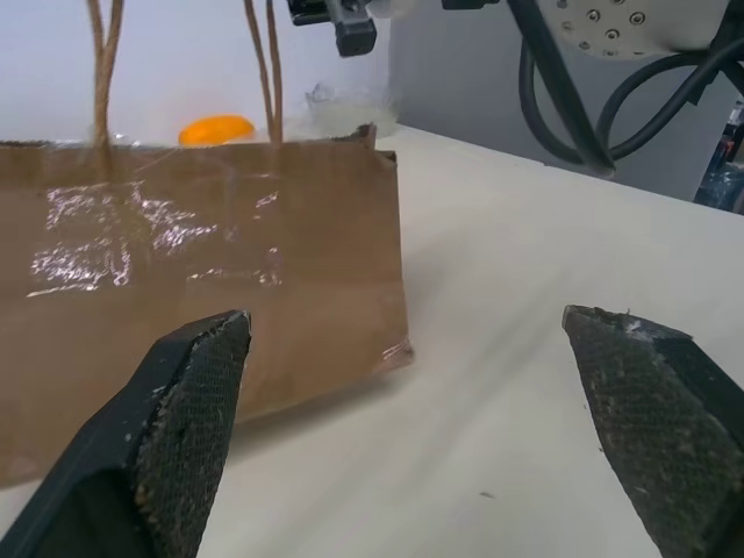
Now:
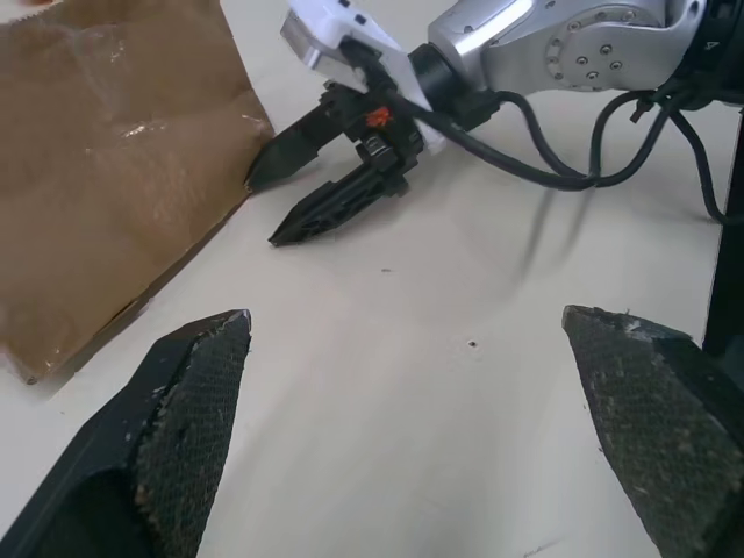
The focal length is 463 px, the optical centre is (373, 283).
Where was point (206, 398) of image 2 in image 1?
on the gripper
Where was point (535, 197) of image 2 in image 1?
hidden
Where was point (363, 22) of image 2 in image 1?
moved
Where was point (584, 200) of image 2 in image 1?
hidden
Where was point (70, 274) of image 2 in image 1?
hidden
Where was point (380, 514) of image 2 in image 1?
out of view
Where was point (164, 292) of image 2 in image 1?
[242, 468]
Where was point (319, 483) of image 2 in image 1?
out of view
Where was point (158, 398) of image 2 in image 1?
on the gripper
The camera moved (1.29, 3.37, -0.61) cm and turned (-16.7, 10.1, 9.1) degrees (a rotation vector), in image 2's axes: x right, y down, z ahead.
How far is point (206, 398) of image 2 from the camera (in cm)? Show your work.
In image 1: it moves with the camera, so can't triangulate
Estimated depth ≈ 7.6 cm
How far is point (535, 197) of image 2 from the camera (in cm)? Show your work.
In image 1: hidden, so can't triangulate
Estimated depth ≈ 29.7 cm
